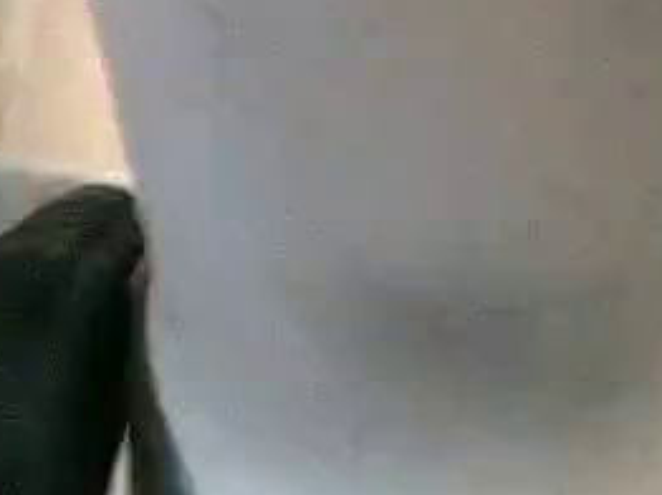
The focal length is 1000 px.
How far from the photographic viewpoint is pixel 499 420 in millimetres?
74

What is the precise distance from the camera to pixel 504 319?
6.7 cm

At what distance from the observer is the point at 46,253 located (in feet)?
0.28

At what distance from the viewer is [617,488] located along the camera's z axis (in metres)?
0.08

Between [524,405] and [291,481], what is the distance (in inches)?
0.76

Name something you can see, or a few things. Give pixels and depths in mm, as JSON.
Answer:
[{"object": "leg", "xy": [428, 41], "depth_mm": 52}]

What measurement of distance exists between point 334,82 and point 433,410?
0.03 m

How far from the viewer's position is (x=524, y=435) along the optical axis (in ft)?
0.25

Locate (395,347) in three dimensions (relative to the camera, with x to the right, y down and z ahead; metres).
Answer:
(0.004, 0.007, 0.069)

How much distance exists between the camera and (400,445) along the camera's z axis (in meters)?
0.07

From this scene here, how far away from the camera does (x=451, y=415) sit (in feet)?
0.24

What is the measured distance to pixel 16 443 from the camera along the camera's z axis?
0.07 meters

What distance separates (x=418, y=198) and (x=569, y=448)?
0.093 ft

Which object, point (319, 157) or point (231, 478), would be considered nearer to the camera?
point (319, 157)

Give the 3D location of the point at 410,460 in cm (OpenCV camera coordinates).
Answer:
(0.6, 1.6, 7.6)

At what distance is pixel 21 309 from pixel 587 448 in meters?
0.04
